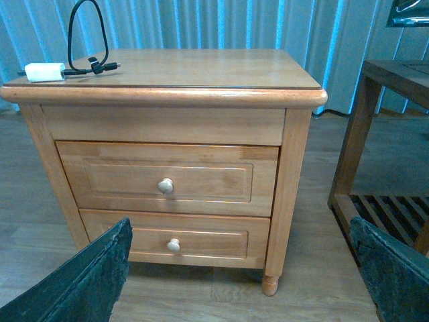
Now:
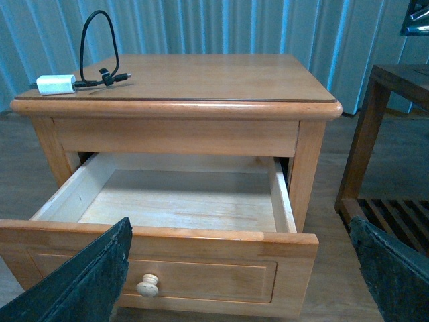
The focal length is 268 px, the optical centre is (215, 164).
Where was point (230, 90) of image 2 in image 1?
[218, 78]
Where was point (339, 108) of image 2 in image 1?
[324, 95]
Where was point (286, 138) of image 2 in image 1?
[273, 126]
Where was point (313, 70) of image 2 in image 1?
[308, 69]
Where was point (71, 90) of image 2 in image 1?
[60, 78]
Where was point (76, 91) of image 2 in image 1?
[65, 79]
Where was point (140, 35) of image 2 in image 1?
[136, 33]
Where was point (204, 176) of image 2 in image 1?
hidden
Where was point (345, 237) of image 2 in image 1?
[337, 233]
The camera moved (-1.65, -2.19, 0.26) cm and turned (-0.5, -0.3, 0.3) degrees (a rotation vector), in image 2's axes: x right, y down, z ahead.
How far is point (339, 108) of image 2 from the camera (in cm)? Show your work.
Same point in image 1: (324, 95)
Lens distortion: small
Corrected for the turn = (324, 95) rotated by (0.5, 0.3, -0.3) degrees = (326, 92)
Shift in y = 92 - 108 = -16 px
Pixels from centre = 92 - 164 = -72 px
Depth = (focal length * move down - pixels from centre * move ahead) / shift = (268 * (-2.19) - (-72) * 0.26) / (-16) = (-586.92 - (-18.72)) / (-16) = -568.2 / (-16) = 35.5 cm
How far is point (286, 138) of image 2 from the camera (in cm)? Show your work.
Same point in image 1: (273, 126)
Lens distortion: small
Corrected for the turn = (273, 126) rotated by (0.5, 0.3, -0.3) degrees = (274, 123)
Shift in y = 123 - 138 = -15 px
Pixels from centre = 123 - 164 = -41 px
Depth = (focal length * move down - pixels from centre * move ahead) / shift = (268 * (-2.19) - (-41) * 0.26) / (-15) = (-586.92 - (-10.66)) / (-15) = -576.26 / (-15) = 38.4 cm
